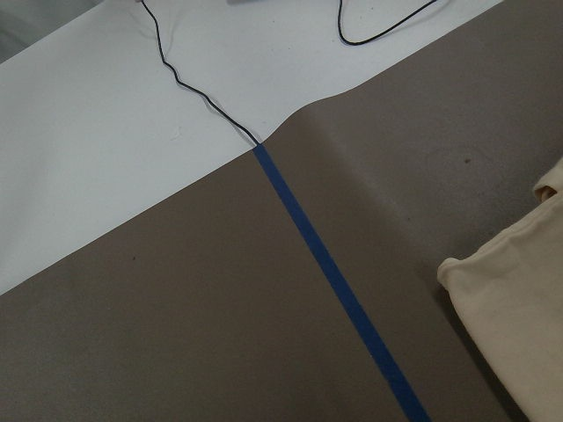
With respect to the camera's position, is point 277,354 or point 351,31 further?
point 351,31

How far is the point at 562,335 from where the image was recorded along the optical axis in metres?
0.21

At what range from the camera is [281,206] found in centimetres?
31.4

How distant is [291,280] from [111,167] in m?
0.39

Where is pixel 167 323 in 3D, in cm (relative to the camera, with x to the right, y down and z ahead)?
(-8.2, 8.0, 29.4)

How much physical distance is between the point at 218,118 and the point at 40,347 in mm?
342

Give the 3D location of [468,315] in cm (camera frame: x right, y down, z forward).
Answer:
(10.5, 5.7, 23.1)

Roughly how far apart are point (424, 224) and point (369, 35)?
1.183 ft

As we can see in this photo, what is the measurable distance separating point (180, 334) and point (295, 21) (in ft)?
1.61

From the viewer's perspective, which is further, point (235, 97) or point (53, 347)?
point (235, 97)

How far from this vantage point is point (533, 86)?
11.71 inches

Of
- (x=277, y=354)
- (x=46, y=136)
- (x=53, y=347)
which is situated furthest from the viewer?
(x=46, y=136)

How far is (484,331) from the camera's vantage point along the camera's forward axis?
0.739 feet

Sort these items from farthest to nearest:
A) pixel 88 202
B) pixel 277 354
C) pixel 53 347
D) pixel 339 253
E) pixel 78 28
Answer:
1. pixel 78 28
2. pixel 88 202
3. pixel 53 347
4. pixel 339 253
5. pixel 277 354

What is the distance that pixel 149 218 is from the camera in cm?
35.1

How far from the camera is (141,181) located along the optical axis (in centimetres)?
53.1

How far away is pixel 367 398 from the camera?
229 mm

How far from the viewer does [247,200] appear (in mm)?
327

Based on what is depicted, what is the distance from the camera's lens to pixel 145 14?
0.75 metres

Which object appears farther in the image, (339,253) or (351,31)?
(351,31)

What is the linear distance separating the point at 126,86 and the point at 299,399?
0.58 meters

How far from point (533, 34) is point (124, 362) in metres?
0.40

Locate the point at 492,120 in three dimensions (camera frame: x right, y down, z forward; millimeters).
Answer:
(151, -67, 294)
